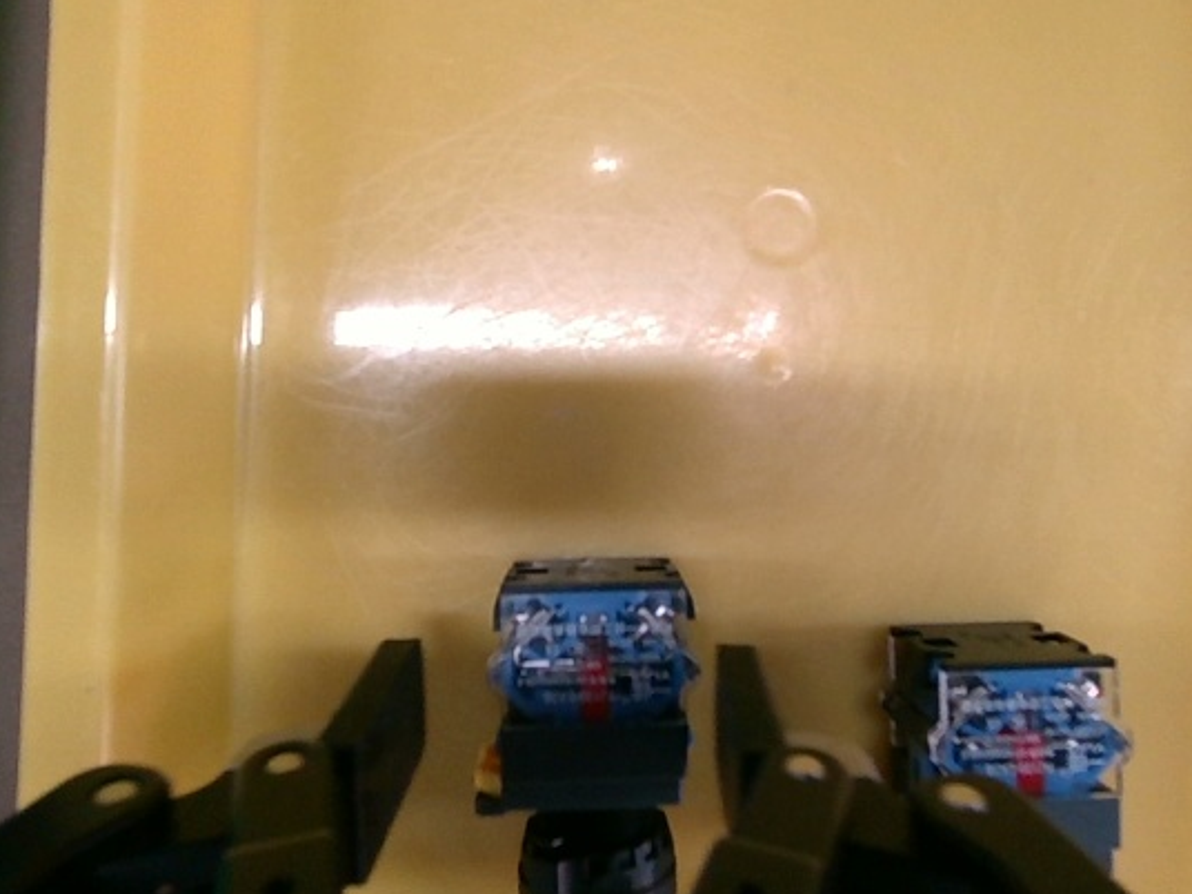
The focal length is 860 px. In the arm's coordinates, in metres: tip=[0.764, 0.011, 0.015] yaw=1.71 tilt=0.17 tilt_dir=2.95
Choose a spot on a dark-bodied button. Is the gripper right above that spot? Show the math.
Dark-bodied button: pixel (594, 674)
Spot straight below the gripper: (573, 690)
Error right in the image ≈ 0.004 m
Error up in the image ≈ 0.007 m
Image right, in the arm's axes = (cos(yaw), sin(yaw)) = (cos(1.71), sin(1.71)) = (-0.139, 0.990)
Image up, in the arm's axes = (-sin(yaw), cos(yaw)) = (-0.990, -0.139)
Move = error right × image right + error up × image up = 0.004 × (-0.139, 0.990) + 0.007 × (-0.990, -0.139) = (-0.007, 0.003) m
Goal = tip + move = (0.764, 0.011) + (-0.007, 0.003) = (0.757, 0.014) m
Length of the move = √((-0.007)² + 0.003²) = 0.008 m
Lined up (within 0.02 m)? 0.008 < 0.02, so yes
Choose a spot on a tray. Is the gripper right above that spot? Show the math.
Tray: pixel (581, 174)
Spot straight below the gripper: (573, 690)
Error right in the image ≈ 0.003 m
Error up in the image ≈ 0.102 m
Image right, in the arm's axes = (cos(yaw), sin(yaw)) = (cos(1.71), sin(1.71)) = (-0.139, 0.990)
Image up, in the arm's axes = (-sin(yaw), cos(yaw)) = (-0.990, -0.139)
Move = error right × image right + error up × image up = 0.003 × (-0.139, 0.990) + 0.102 × (-0.990, -0.139) = (-0.101, -0.011) m
Goal = tip + move = (0.764, 0.011) + (-0.101, -0.011) = (0.663, 0.000) m
Length of the move = √((-0.101)² + (-0.011)²) = 0.102 m
Lined up (within 0.02 m)? 0.102 ≥ 0.02, so no
